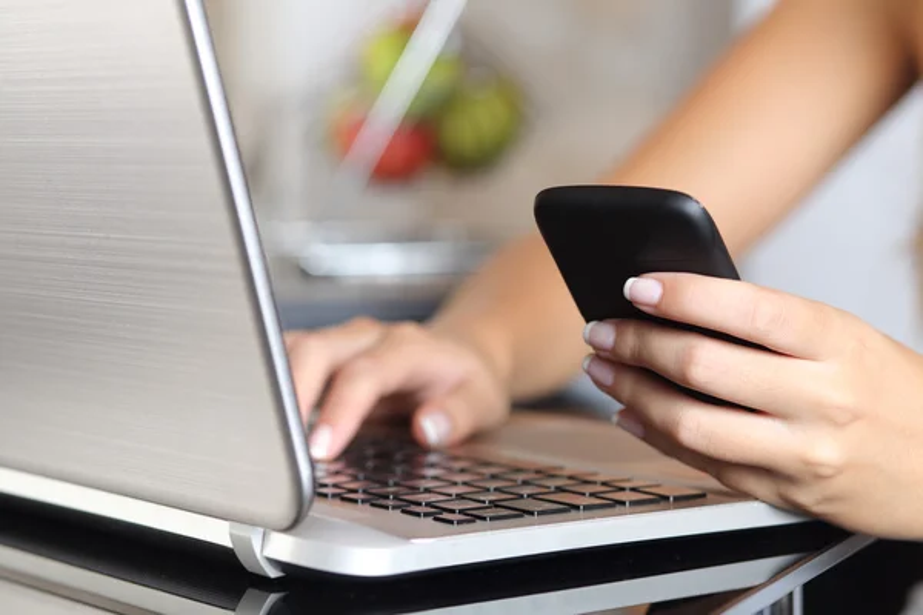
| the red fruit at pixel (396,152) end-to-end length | 8.5 cm. |
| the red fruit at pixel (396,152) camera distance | 168.7 cm. |
